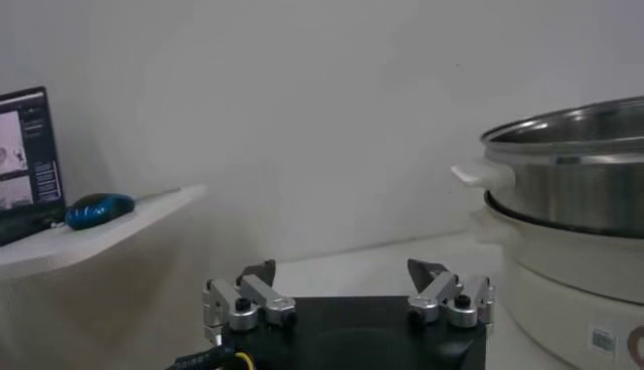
What's the 3D distance point (385, 251) to point (361, 284)? A rough figure will do. 120 mm
Estimate the camera's range to point (63, 52). A rough figure will do. 690 mm
What is the Euclidean distance between point (178, 50) and point (225, 164)? A rough figure will do. 245 mm
What's the depth of point (247, 132) in this frame? A rough figure will do. 680 mm
Work out whether point (225, 164) or point (361, 284) is the more distant one. Point (225, 164)
Estimate depth: point (178, 50). A rough figure will do. 662 mm
Is point (385, 251) more than 460 mm from where the picture was taken? (yes/no) Yes
Tell me how far it is between point (63, 52) and point (247, 132). A rough figure will do. 427 mm
